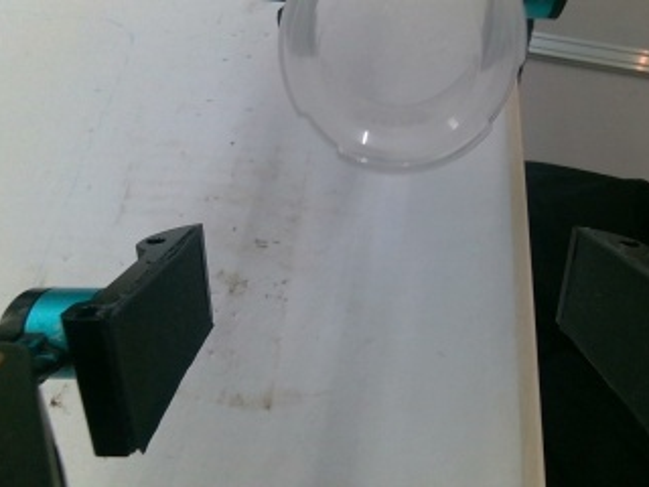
A string stretched from the spot at <461, 425> to the spot at <282, 394> would measure 10.1cm.
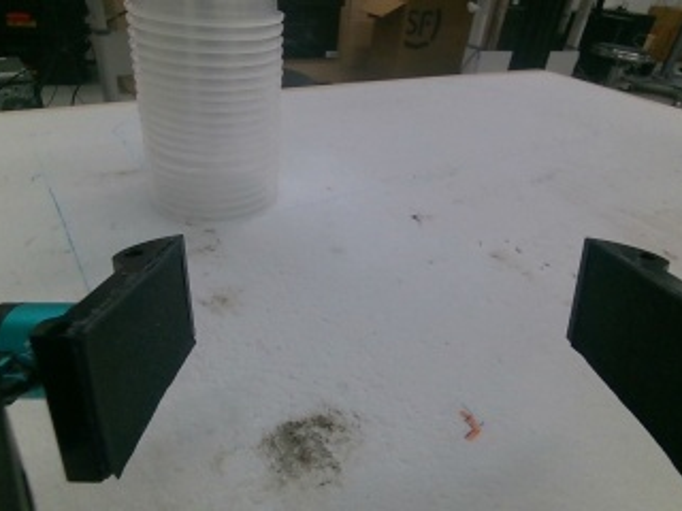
A string stretched from the spot at <18, 279> to the spot at <235, 358> would measure 10.2cm.
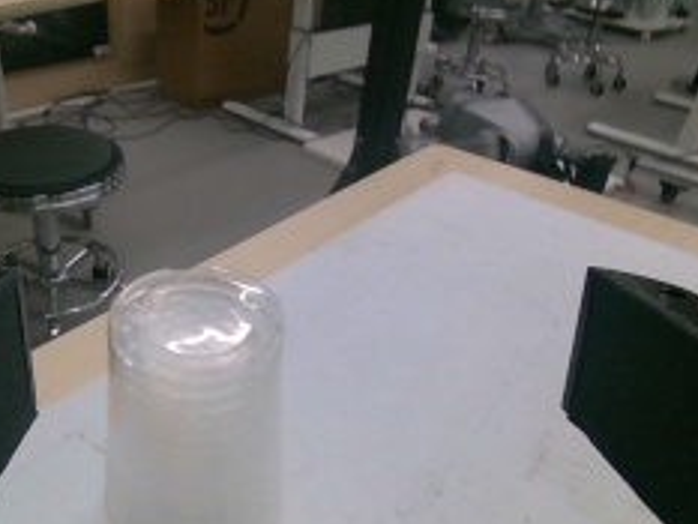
A string stretched from the spot at <91, 37> to the spot at <166, 312> would measure 282.9cm.
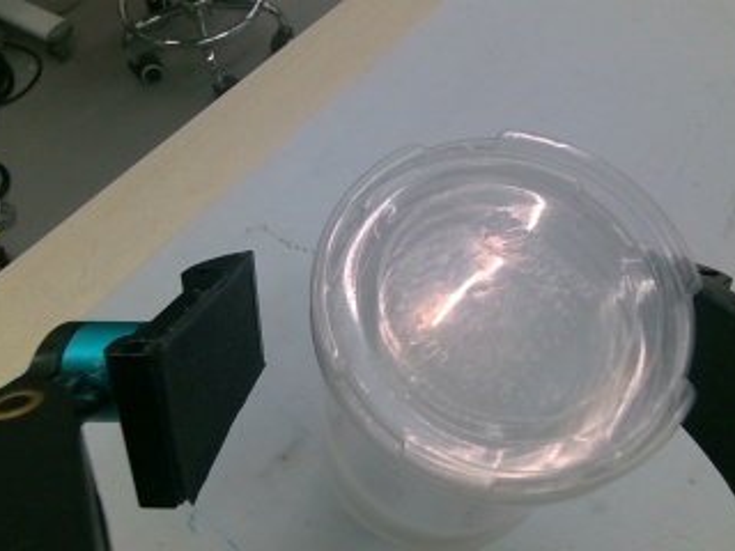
A string stretched from the spot at <159, 150> to the spot at <72, 171> would measure 93.8cm.
